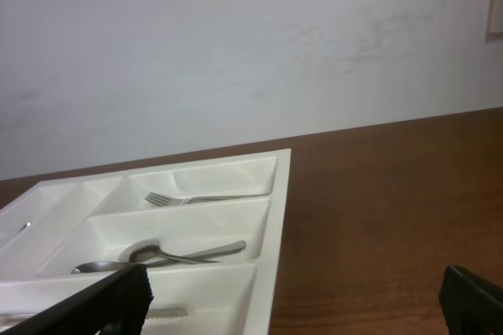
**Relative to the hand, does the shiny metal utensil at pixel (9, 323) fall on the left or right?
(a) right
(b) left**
(b) left

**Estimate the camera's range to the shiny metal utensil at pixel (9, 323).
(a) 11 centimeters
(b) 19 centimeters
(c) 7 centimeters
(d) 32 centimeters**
(d) 32 centimeters

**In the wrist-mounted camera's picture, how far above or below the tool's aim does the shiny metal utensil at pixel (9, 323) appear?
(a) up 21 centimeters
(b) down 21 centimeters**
(b) down 21 centimeters

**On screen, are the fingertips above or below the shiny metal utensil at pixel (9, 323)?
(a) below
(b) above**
(b) above

